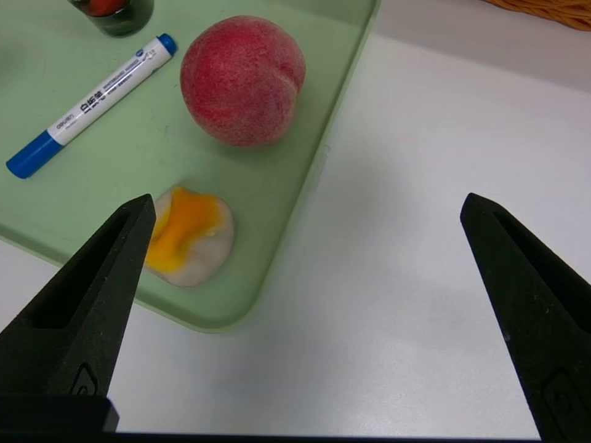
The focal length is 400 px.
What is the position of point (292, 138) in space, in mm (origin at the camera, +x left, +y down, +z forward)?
(3, -55, 267)

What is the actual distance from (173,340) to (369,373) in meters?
0.126

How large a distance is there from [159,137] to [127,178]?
1.42 inches

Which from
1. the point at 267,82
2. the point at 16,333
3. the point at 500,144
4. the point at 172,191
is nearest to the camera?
the point at 16,333

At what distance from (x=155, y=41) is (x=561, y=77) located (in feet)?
0.874

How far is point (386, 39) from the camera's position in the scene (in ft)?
0.900

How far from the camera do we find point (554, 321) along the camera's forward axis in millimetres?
75

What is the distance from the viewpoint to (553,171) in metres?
0.253

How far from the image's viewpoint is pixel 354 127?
0.876 feet

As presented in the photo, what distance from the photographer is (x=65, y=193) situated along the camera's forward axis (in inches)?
10.82

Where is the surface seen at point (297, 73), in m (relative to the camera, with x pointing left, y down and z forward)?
(0.000, -0.084, 0.227)

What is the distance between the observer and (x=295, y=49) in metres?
0.221

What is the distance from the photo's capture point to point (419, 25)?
274mm

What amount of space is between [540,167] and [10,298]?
0.363 m

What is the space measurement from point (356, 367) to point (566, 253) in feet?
0.469

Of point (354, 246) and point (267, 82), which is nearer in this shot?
point (267, 82)

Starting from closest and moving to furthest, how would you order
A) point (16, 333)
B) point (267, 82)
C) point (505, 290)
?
point (16, 333), point (505, 290), point (267, 82)

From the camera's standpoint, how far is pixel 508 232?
0.096 metres

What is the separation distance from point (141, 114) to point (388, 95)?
171mm

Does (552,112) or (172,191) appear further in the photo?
(552,112)

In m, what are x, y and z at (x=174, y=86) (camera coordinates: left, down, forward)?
(0.086, -0.096, 0.279)

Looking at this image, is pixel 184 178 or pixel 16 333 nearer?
pixel 16 333

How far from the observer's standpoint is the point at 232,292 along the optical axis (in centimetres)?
25.6
